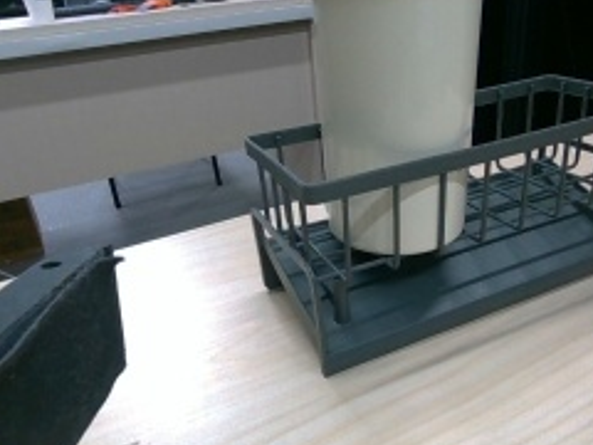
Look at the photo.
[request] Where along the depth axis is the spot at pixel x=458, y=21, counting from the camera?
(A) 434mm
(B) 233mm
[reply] B
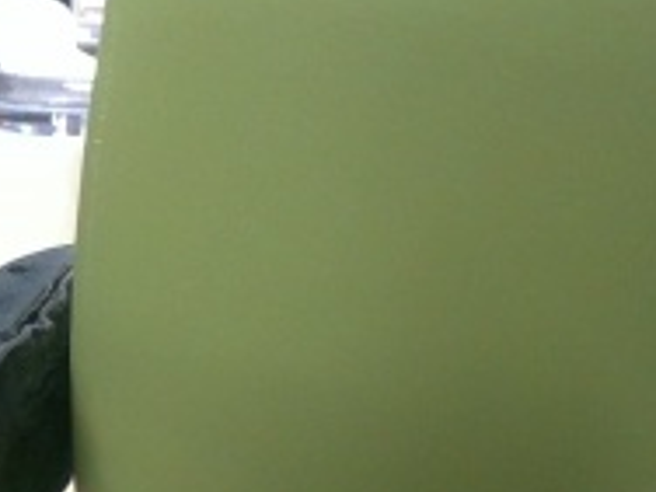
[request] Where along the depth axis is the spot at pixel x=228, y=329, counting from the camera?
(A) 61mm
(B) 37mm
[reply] A
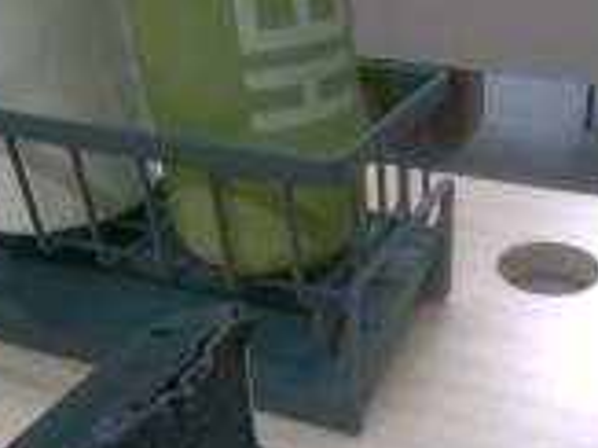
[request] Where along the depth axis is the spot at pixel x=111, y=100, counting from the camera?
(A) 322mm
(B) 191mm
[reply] A
